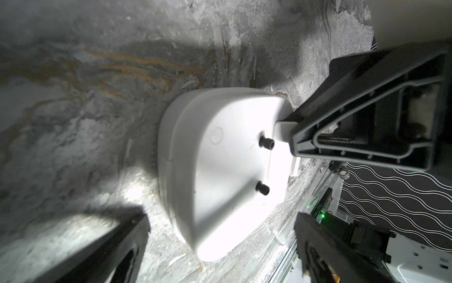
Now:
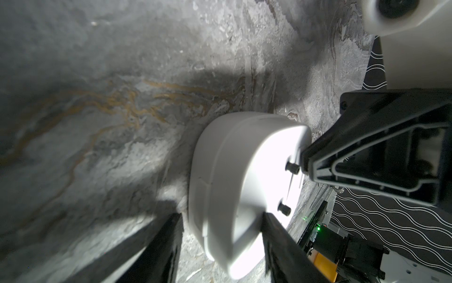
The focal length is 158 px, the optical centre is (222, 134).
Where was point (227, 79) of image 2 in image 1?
[193, 52]
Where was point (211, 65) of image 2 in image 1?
[169, 35]
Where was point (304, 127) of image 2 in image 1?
[281, 99]
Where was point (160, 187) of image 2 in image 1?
[122, 168]
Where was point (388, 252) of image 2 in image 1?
[394, 235]
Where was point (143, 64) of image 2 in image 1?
[80, 30]
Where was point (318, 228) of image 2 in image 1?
[323, 215]
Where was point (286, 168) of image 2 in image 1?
[260, 144]
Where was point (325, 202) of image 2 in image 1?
[330, 189]
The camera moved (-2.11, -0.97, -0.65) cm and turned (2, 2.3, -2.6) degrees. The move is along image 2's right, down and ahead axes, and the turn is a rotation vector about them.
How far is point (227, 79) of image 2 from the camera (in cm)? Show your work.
Same point in image 1: (193, 52)
Lens distortion: small, but non-square pixels can throw off triangulation
Estimated depth ~ 9.5 cm
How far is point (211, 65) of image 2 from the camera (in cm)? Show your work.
Same point in image 1: (169, 35)
Lens distortion: small, but non-square pixels can throw off triangulation
Estimated depth ~ 8.5 cm
